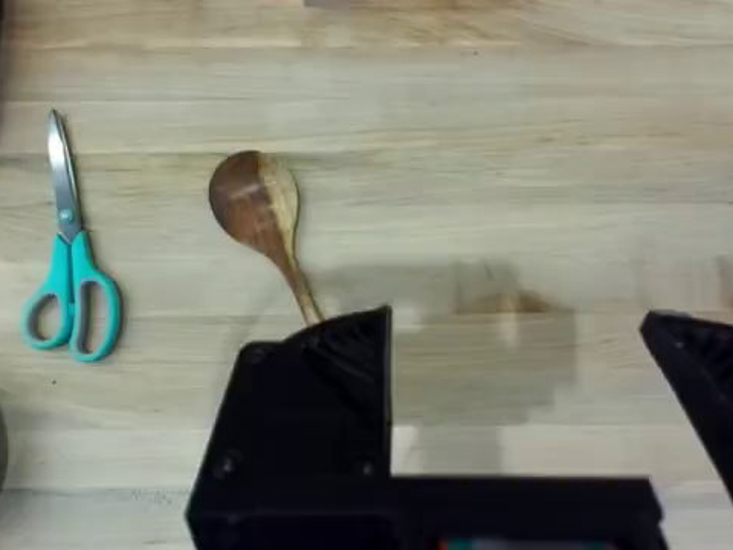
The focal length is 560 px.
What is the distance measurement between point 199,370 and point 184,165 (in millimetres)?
171

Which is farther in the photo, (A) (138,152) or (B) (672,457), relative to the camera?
(A) (138,152)

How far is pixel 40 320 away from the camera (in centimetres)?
46.9

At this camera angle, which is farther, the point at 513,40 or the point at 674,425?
the point at 513,40

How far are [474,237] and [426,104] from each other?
0.120 metres

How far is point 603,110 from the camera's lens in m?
0.465

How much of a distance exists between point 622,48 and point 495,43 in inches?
4.29

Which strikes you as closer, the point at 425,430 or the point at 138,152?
the point at 425,430

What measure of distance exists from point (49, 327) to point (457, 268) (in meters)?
0.339

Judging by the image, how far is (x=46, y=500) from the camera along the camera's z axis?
18.06 inches

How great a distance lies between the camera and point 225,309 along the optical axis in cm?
46.5

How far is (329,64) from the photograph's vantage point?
48.0 centimetres

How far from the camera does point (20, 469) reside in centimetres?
46.2

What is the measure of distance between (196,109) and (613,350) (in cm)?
40.3

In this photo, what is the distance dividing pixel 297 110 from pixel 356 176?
0.250ft

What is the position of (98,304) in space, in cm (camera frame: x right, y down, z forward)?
(-21.9, 2.5, 46.8)

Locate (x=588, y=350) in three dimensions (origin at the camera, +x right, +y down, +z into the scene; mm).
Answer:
(183, 62, 448)

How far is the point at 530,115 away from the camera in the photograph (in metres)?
0.467

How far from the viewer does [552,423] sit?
444 millimetres

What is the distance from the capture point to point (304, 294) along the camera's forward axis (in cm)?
45.9

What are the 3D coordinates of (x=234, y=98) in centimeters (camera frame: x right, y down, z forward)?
(-11.2, -15.0, 48.1)
